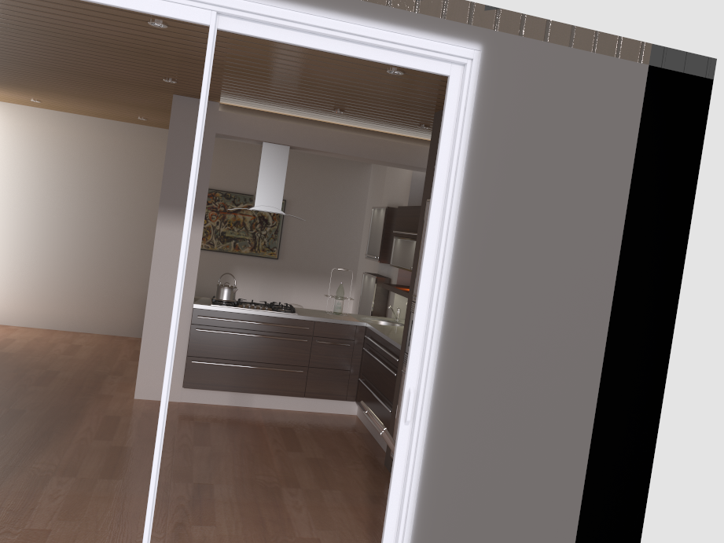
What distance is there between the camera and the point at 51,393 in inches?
237

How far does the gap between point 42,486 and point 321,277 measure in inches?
223

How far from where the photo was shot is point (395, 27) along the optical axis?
117 inches

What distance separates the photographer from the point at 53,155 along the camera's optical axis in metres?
8.59

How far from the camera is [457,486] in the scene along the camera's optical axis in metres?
3.21

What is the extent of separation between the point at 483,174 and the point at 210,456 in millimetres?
3051

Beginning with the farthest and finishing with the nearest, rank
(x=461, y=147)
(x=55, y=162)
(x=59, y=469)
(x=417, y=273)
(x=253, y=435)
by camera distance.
(x=55, y=162) → (x=253, y=435) → (x=417, y=273) → (x=59, y=469) → (x=461, y=147)

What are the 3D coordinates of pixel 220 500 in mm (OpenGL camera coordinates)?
(-859, -1394, -4262)

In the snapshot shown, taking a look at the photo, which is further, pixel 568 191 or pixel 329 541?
pixel 329 541

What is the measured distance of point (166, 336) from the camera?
622 cm

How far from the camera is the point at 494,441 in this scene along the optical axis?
324 cm

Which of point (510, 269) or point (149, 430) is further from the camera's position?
point (149, 430)

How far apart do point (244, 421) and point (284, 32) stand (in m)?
3.88

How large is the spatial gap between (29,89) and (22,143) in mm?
1657

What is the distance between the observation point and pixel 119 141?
28.7ft

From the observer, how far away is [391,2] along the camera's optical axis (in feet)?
9.68

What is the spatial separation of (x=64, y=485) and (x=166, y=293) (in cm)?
228

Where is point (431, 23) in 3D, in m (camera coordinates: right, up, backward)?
(0.30, 1.08, -3.00)

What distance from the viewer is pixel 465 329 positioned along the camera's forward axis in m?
3.16

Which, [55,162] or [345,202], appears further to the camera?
[345,202]

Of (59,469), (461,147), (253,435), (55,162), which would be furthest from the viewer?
(55,162)

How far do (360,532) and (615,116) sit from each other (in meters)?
2.68

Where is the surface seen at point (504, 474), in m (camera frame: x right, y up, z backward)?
(0.66, -0.95, -3.26)
